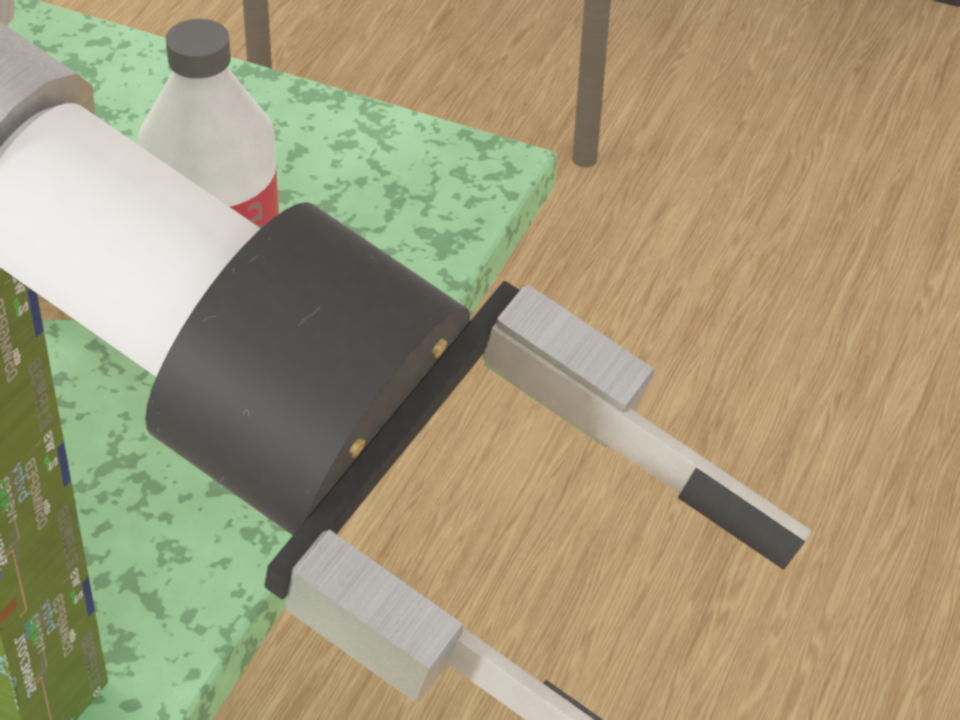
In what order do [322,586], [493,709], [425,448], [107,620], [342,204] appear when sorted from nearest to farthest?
[322,586], [107,620], [342,204], [493,709], [425,448]

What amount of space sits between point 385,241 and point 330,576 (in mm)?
685

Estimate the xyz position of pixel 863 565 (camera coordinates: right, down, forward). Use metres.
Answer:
(0.349, 0.187, 1.795)

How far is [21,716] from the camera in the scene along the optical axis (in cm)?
84.1

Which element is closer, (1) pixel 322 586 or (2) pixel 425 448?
(1) pixel 322 586

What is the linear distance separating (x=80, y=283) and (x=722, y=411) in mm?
1490

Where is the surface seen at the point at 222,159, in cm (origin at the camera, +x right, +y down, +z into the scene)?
(-12.4, -9.6, 94.8)

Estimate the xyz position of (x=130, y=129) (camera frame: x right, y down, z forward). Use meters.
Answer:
(-0.211, -0.139, 1.190)

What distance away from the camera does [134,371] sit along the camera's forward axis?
1.05 meters

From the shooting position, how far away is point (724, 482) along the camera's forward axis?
18.93 inches

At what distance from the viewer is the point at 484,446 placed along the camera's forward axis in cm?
188.6

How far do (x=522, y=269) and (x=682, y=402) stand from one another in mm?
244

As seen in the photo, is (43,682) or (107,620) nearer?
(43,682)

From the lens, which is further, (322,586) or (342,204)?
(342,204)

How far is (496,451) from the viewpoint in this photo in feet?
6.17

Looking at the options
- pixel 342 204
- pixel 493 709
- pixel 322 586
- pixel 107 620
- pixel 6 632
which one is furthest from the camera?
pixel 493 709

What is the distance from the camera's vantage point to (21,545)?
0.79m

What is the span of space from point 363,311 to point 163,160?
51.7cm

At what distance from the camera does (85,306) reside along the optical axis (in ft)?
1.57

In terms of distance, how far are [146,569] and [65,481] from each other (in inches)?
6.29

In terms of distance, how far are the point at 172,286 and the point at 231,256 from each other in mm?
16

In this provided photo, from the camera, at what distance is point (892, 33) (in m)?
2.38

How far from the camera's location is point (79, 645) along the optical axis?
0.86m
